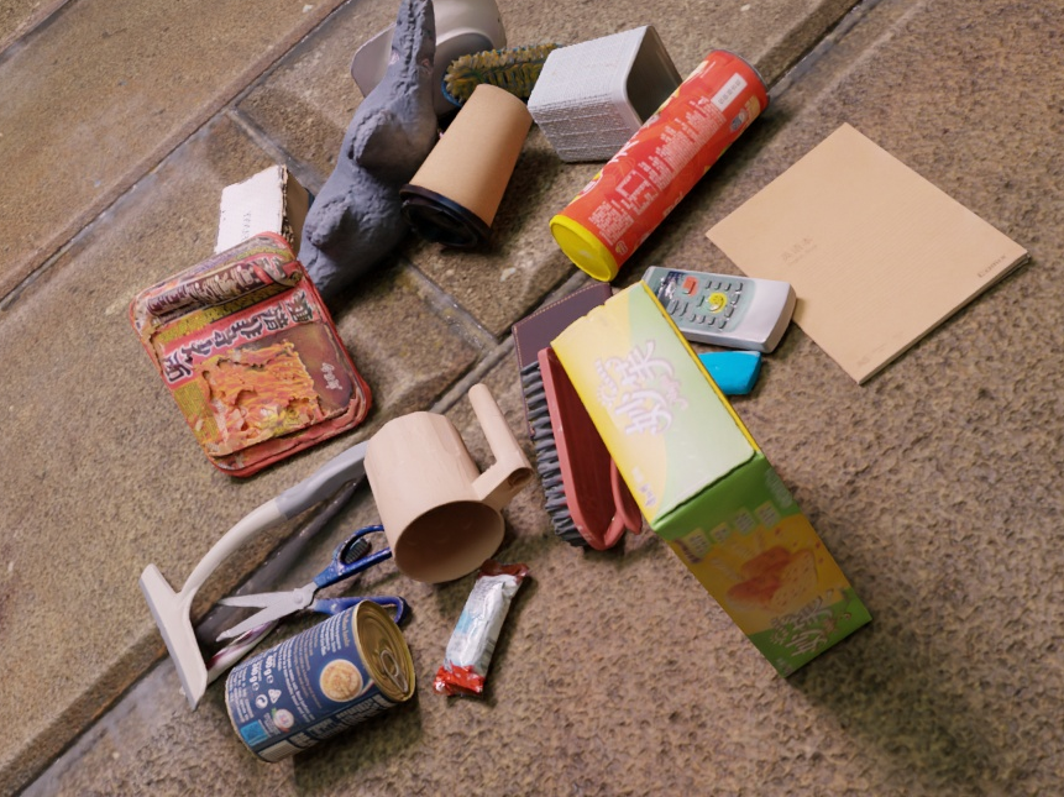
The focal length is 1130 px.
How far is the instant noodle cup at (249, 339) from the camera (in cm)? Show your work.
Edges: (199, 262), (300, 451)
Actual span parallel to the image plane ≈ 18.9 cm
Apparent span = √((300 − 199)² + (451 − 262)²) = 214 px
Depth = focal length × actual span / apparent span = 1130 × 18.9 / 214 = 99.8 cm
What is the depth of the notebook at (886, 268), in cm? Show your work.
Edges: (784, 170), (941, 323)
Actual span parallel to the image plane ≈ 16.7 cm
Apparent span = √((941 − 784)² + (323 − 170)²) = 219 px
Depth = focal length × actual span / apparent span = 1130 × 16.7 / 219 = 86.2 cm
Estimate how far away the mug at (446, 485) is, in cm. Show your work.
Edges: (405, 415), (470, 572)
Actual span parallel to the image plane ≈ 12.8 cm
Apparent span = √((470 − 405)² + (572 − 415)²) = 170 px
Depth = focal length × actual span / apparent span = 1130 × 12.8 / 170 = 85.1 cm
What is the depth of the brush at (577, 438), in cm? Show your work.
Edges: (524, 371), (614, 547)
Actual span parallel to the image plane ≈ 14.1 cm
Apparent span = √((614 − 524)² + (547 − 371)²) = 198 px
Depth = focal length × actual span / apparent span = 1130 × 14.1 / 198 = 80.5 cm
